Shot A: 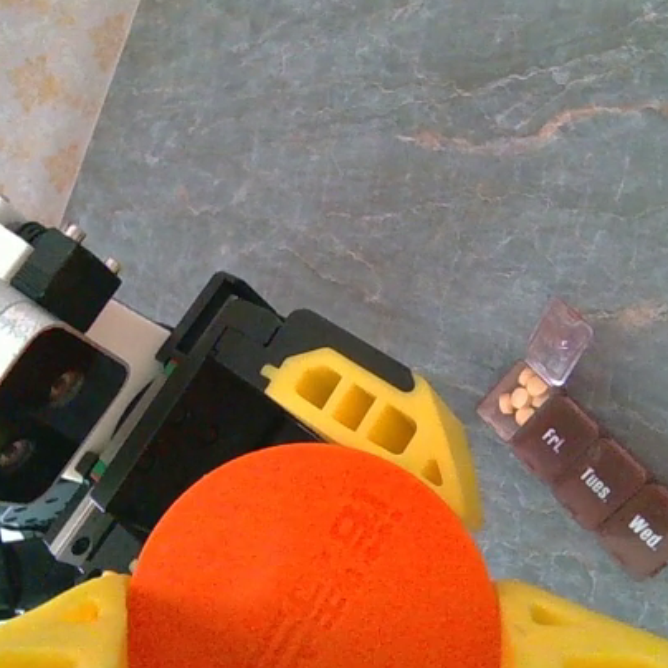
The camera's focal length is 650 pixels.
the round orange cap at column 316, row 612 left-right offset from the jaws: left: 0.1 centimetres
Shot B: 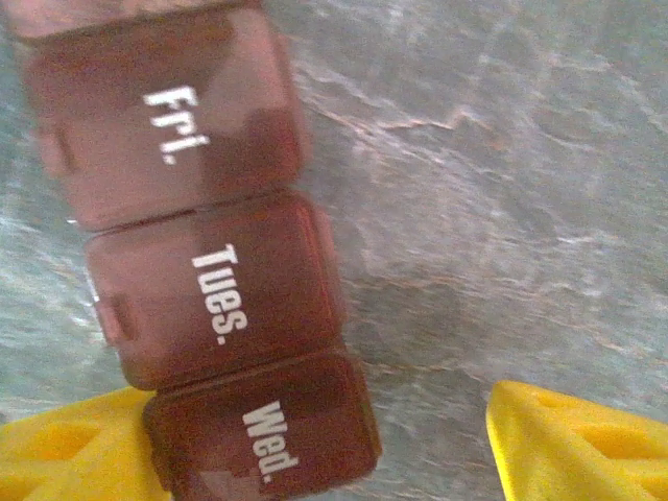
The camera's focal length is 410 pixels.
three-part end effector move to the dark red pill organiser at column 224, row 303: left: 2.0 centimetres, up: 3.2 centimetres, back: 0.9 centimetres
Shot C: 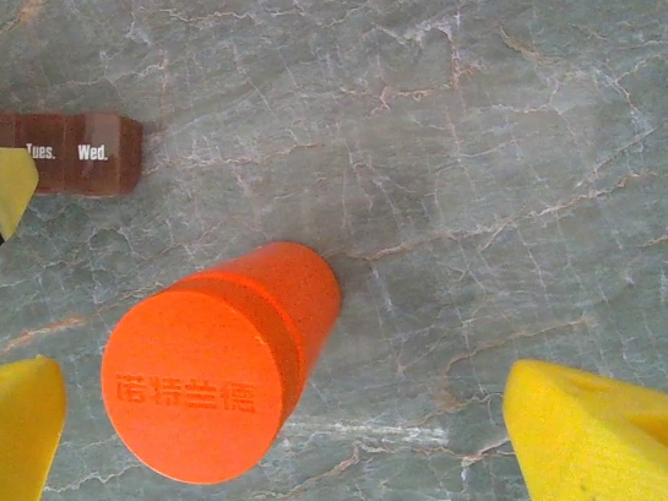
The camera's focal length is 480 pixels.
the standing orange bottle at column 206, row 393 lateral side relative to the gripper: left
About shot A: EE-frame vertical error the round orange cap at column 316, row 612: up: 1.2 centimetres
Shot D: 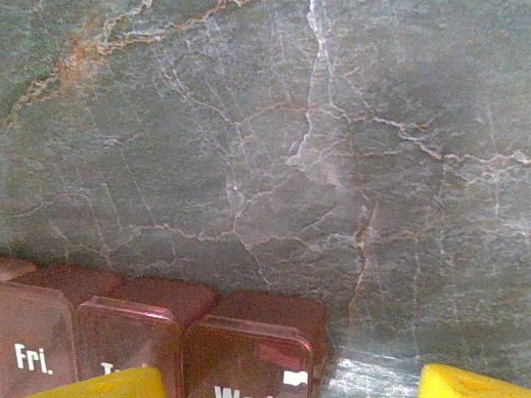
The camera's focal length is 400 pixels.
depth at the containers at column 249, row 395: 8.5 centimetres
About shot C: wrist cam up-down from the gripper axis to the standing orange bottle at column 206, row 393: down: 2.3 centimetres
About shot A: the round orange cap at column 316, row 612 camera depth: 7.8 centimetres
